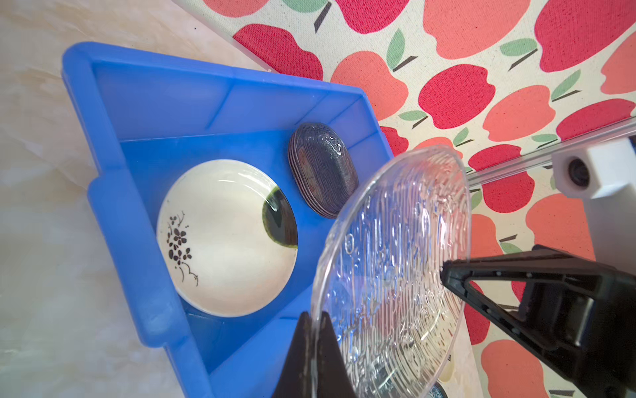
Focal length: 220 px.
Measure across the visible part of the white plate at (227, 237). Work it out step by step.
Actual size ≈ 15.1 cm
Edge pixels: (201, 163), (256, 311)
Size in pixels = √((256 − 201)² + (311 − 163)²) = 158 px
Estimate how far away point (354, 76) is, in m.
0.45
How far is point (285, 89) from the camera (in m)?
0.25
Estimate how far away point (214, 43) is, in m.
0.32
